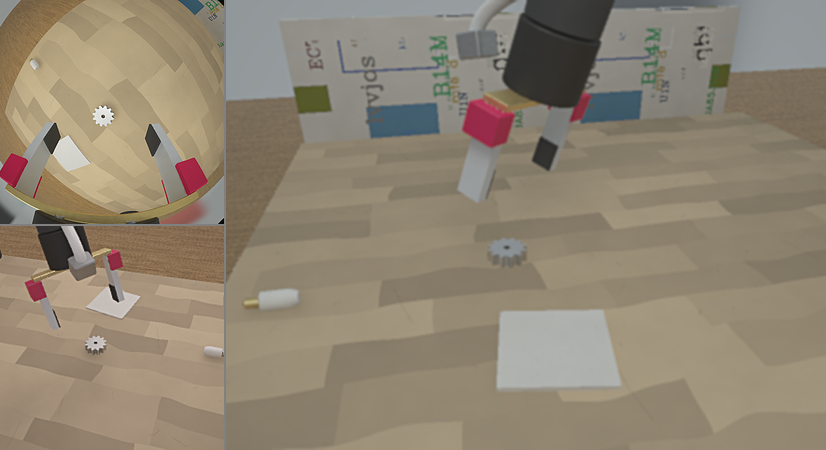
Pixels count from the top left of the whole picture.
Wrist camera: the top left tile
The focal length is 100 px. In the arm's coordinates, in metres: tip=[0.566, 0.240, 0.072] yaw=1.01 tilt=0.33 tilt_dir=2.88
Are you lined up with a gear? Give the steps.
Gear: pixel (101, 118)
Spot straight below the gripper: (107, 117)
Offset right in the picture ~ -0.010 m
Offset up in the picture ~ -0.004 m
Picture right, in the arm's axes = (cos(yaw), sin(yaw)) = (cos(1.01), sin(1.01)) = (0.532, 0.847)
Picture up, in the arm's axes = (-sin(yaw), cos(yaw)) = (-0.847, 0.532)
Move = offset right * picture right + offset up * picture up = -0.010 * (0.532, 0.847) + (-0.004) * (-0.847, 0.532) = (-0.002, -0.011) m
Goal = tip + move = (0.566, 0.240) + (-0.002, -0.011) = (0.564, 0.229) m
Distance to move = sqrt((-0.002)**2 + (-0.011)**2) = 0.011 m
Lined up (within 0.02 m)? 0.011 < 0.02, so yes
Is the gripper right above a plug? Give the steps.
Plug: pixel (34, 64)
Spot straight below the gripper: (107, 117)
Offset right in the picture ~ -0.174 m
Offset up in the picture ~ 0.119 m
Picture right, in the arm's axes = (cos(yaw), sin(yaw)) = (cos(1.01), sin(1.01)) = (0.532, 0.847)
Picture up, in the arm's axes = (-sin(yaw), cos(yaw)) = (-0.847, 0.532)
Move = offset right * picture right + offset up * picture up = -0.174 * (0.532, 0.847) + 0.119 * (-0.847, 0.532) = (-0.193, -0.084) m
Goal = tip + move = (0.566, 0.240) + (-0.193, -0.084) = (0.373, 0.156) m
Distance to move = sqrt((-0.193)**2 + (-0.084)**2) = 0.210 m
Lined up (within 0.02 m)? 0.210 >= 0.02, so no
